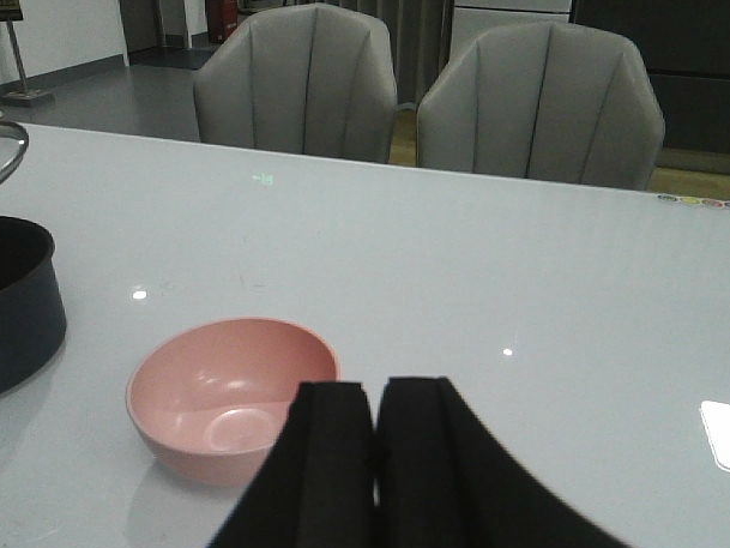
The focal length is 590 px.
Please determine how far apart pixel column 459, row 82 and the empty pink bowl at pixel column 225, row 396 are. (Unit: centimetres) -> ~96.5 cm
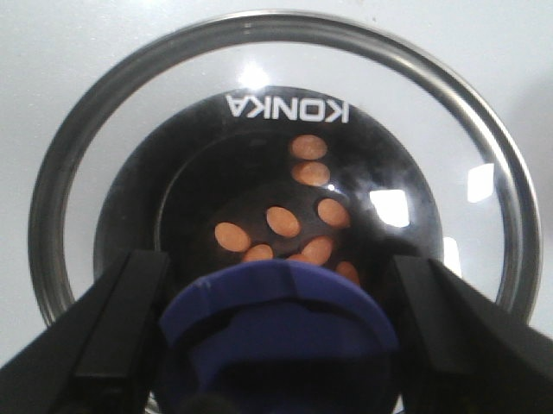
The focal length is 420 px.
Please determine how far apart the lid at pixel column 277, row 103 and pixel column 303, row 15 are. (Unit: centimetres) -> ~4.9 cm
